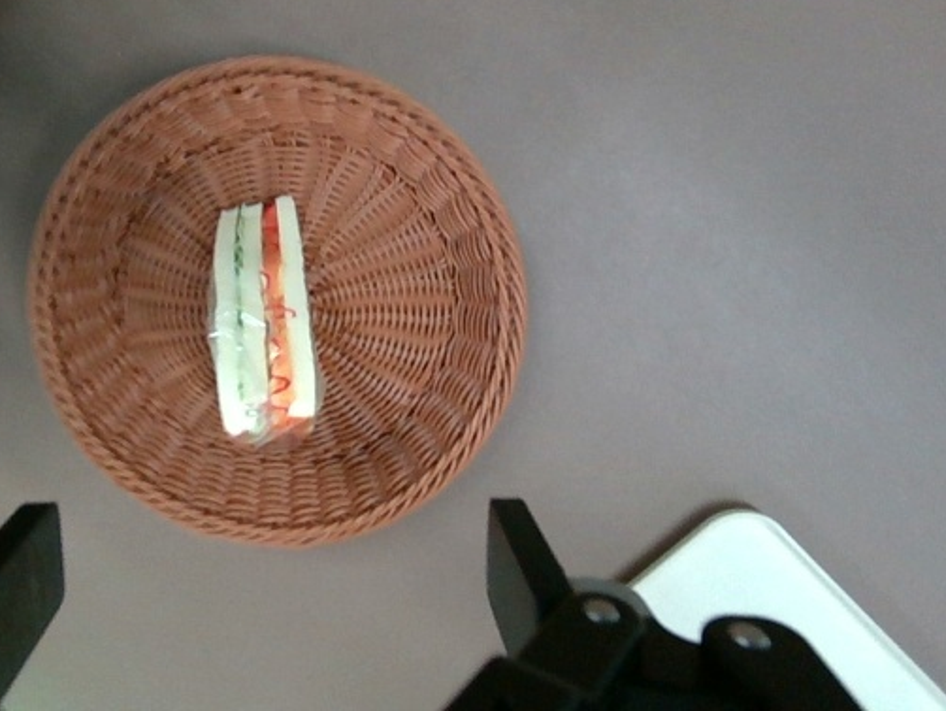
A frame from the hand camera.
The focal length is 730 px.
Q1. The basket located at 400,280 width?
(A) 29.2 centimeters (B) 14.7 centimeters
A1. (A)

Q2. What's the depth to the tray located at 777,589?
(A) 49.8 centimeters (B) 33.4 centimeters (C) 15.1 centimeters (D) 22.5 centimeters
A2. (A)

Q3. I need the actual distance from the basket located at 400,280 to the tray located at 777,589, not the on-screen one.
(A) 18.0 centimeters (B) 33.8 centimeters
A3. (B)

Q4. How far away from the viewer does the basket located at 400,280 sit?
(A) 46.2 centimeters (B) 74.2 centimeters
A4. (A)

